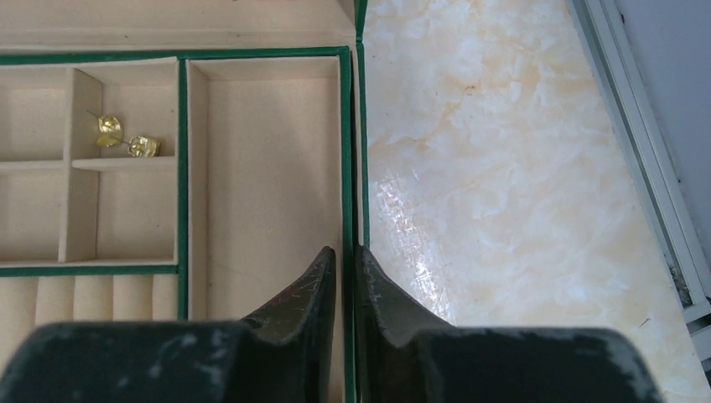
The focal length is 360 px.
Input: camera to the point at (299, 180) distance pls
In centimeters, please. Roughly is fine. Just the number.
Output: 16
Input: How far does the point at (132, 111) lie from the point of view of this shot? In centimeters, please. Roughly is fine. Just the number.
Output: 16
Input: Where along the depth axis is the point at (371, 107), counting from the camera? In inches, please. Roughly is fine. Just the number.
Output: 9
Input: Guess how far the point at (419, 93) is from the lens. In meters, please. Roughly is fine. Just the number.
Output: 0.22
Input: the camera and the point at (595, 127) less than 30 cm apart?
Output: Yes.
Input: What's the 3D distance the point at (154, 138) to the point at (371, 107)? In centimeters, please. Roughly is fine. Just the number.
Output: 12
